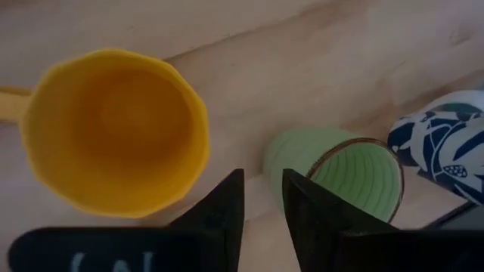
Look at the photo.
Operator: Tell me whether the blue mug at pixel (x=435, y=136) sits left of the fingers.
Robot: no
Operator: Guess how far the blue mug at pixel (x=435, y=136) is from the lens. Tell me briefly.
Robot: Close to 23.9 centimeters.
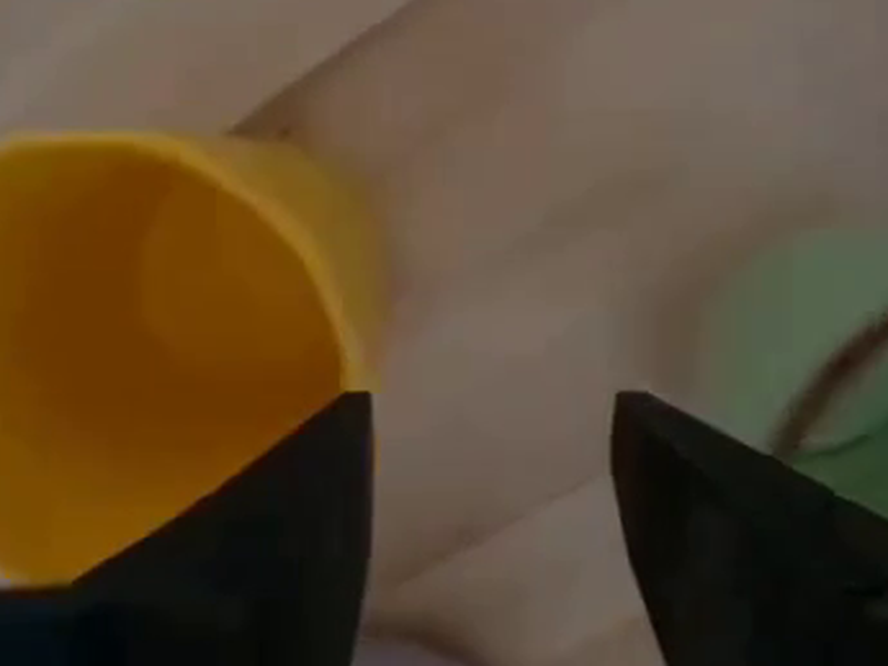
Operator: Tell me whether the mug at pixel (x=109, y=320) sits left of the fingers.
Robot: yes
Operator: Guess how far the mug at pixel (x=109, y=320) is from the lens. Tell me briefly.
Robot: Close to 21.0 centimeters.
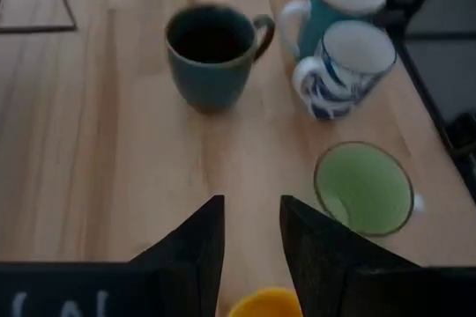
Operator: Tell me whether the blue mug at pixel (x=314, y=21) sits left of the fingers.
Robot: no
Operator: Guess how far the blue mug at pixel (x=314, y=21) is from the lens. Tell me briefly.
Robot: Close to 36.2 centimeters.
